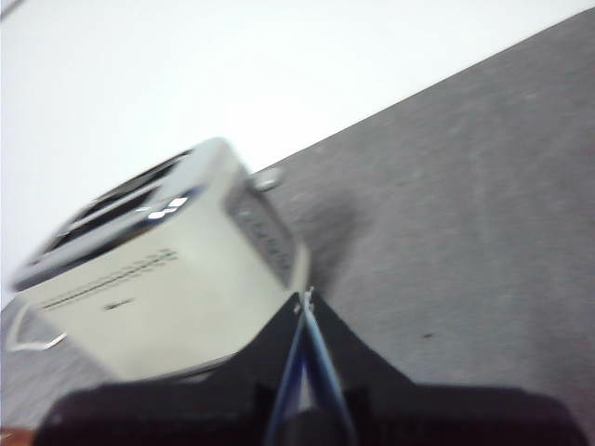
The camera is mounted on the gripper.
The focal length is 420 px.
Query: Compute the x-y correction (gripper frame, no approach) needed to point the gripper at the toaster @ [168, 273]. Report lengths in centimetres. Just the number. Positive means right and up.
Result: (-11.5, -9.7)
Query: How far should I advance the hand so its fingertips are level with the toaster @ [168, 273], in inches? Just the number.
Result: 8.3
